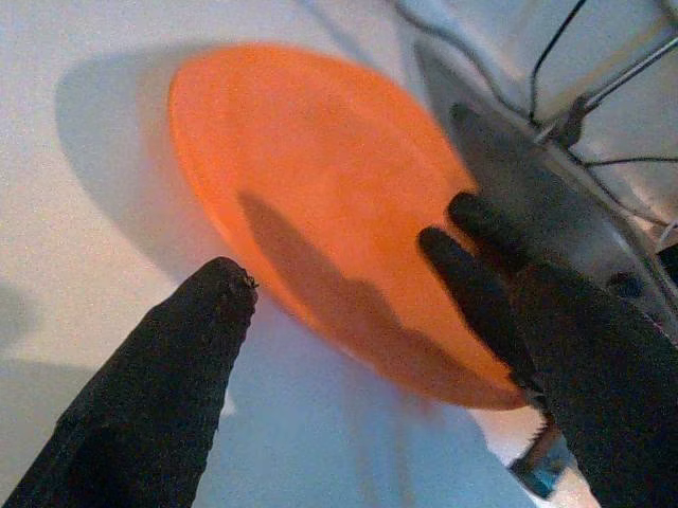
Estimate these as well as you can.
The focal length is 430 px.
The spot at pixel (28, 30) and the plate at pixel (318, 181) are 5 inches apart.
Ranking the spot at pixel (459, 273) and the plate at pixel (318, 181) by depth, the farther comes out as the plate at pixel (318, 181).
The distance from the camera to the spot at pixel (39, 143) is 6 inches.
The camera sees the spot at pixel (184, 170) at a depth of 6 inches.
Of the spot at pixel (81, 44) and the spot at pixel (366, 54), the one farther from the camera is the spot at pixel (366, 54).
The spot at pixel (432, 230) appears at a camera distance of 7 inches.
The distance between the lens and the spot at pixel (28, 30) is 6 inches.
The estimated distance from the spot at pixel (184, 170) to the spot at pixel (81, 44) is 3 inches.
